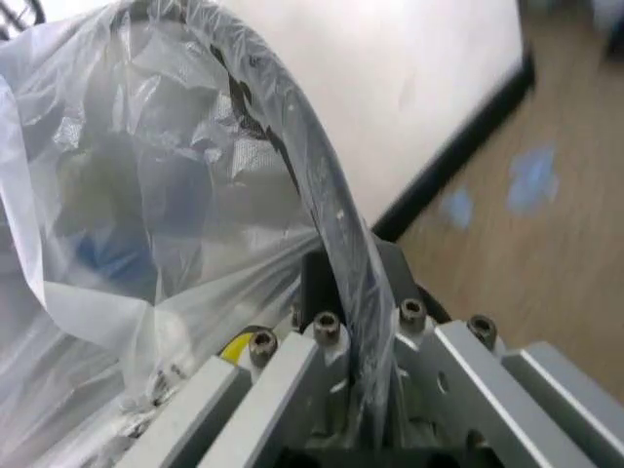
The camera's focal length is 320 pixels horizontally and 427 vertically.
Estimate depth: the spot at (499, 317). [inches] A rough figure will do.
Roughly 15 in.
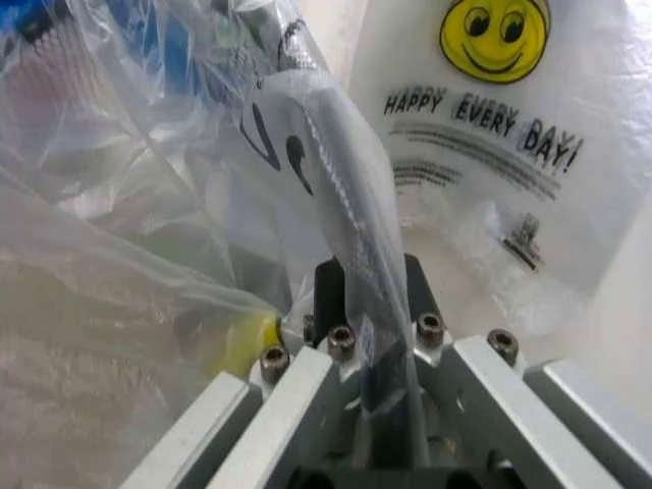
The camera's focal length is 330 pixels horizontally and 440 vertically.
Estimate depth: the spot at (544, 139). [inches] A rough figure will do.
Roughly 11 in.
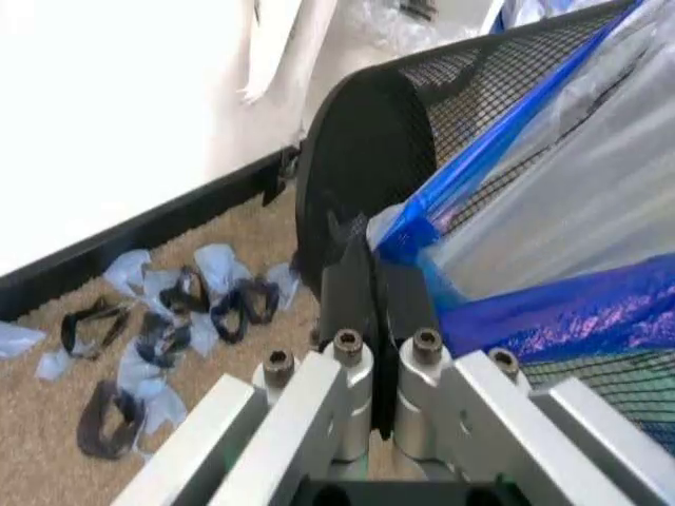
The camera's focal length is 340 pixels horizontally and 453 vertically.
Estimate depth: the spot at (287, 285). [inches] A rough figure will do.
Roughly 19 in.
